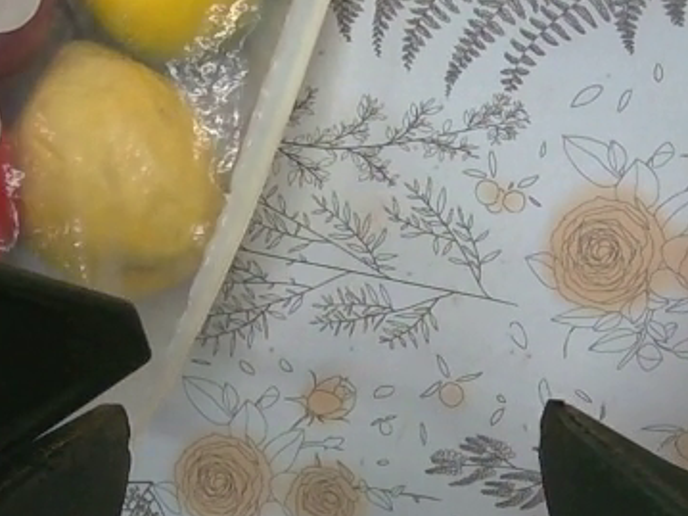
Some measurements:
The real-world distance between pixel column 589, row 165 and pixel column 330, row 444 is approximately 14 centimetres.
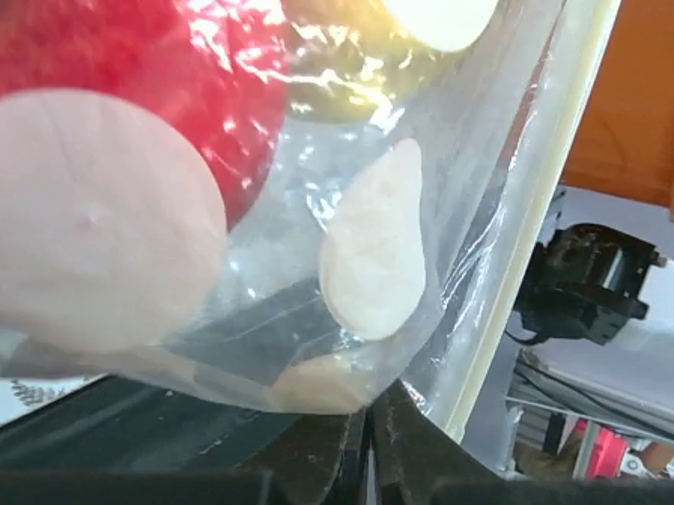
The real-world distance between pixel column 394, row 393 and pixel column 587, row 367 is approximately 74 centimetres.
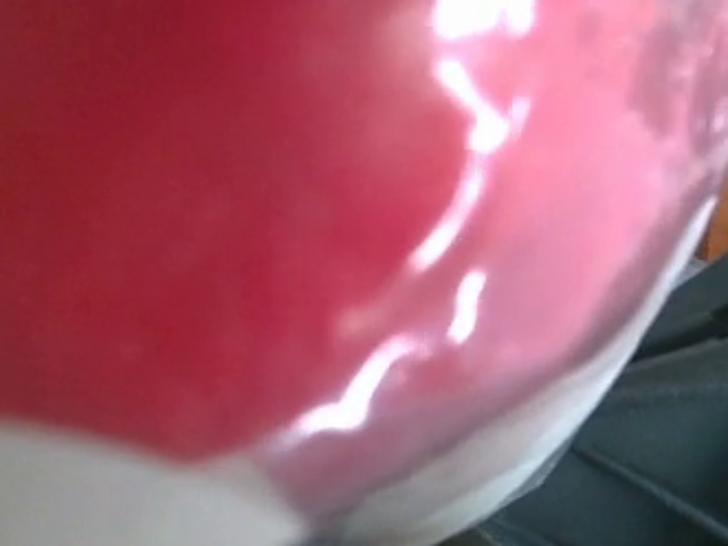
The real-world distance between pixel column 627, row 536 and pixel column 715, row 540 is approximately 2 centimetres.
